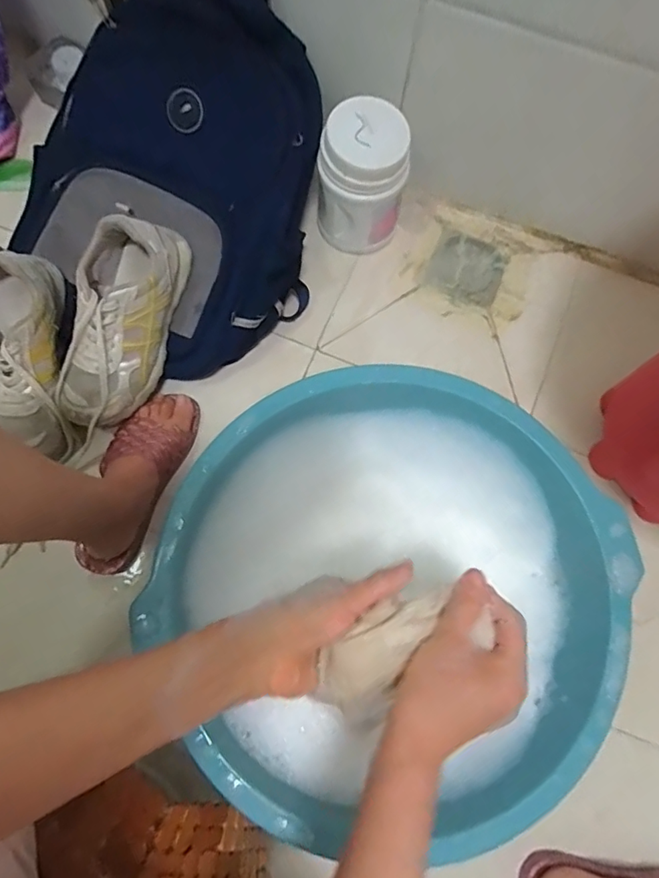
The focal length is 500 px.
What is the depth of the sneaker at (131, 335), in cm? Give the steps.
Edges: (145, 221), (89, 430)
Physical size parallel to the image plane ≈ 25.7 cm
Apparent size = √((145 − 89)² + (430 − 221)²) = 216 px
Depth = focal length × physical size / apparent size = 500 × 25.7 / 216 = 59.5 cm
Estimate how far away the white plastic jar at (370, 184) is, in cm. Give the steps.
Edges: (366, 95), (360, 254)
Physical size parallel to the image plane ≈ 20.5 cm
Apparent size = √((366 − 360)² + (254 − 95)²) = 159 px
Depth = focal length × physical size / apparent size = 500 × 20.5 / 159 = 64.5 cm
